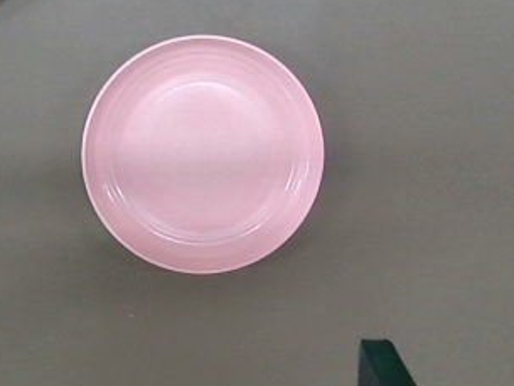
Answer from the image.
* **breadth of the pink plate at (201, 155) (millimeters):** 197
